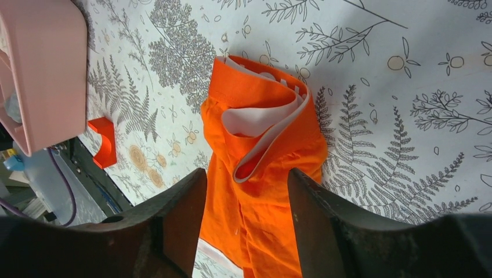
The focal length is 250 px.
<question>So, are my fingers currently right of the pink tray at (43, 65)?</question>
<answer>Yep</answer>
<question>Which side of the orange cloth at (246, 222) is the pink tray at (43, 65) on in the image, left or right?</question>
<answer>left</answer>
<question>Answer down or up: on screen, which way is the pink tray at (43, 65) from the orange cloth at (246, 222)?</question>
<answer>up</answer>
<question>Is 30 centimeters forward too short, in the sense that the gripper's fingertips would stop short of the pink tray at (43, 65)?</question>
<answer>Nope</answer>
